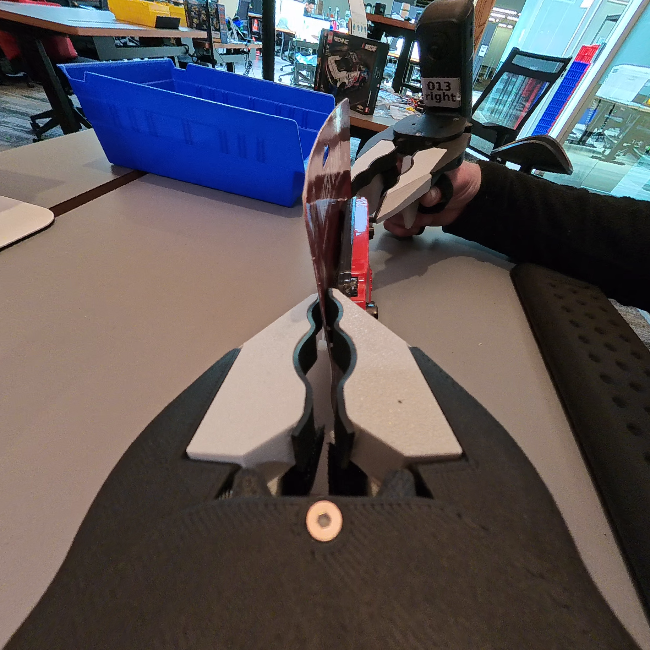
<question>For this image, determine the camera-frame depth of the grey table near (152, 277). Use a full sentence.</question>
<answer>Relative to the camera, the grey table near (152, 277) sits at a depth of 10.2 inches.</answer>
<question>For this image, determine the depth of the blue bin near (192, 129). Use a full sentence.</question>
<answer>Relative to the camera, the blue bin near (192, 129) sits at a depth of 13.3 inches.</answer>
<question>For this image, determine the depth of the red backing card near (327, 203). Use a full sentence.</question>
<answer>Relative to the camera, the red backing card near (327, 203) sits at a depth of 5.2 inches.</answer>
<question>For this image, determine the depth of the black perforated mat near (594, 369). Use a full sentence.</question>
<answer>Relative to the camera, the black perforated mat near (594, 369) sits at a depth of 9.0 inches.</answer>
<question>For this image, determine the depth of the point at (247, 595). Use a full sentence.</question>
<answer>Relative to the camera, the point at (247, 595) sits at a depth of 1.6 inches.</answer>
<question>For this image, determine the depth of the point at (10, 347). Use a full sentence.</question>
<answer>Relative to the camera, the point at (10, 347) sits at a depth of 7.6 inches.</answer>
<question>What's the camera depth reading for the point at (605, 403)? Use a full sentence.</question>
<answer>Measured from the camera, the point at (605, 403) is 8.2 inches away.</answer>
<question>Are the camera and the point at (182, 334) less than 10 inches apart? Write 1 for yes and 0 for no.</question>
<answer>1</answer>
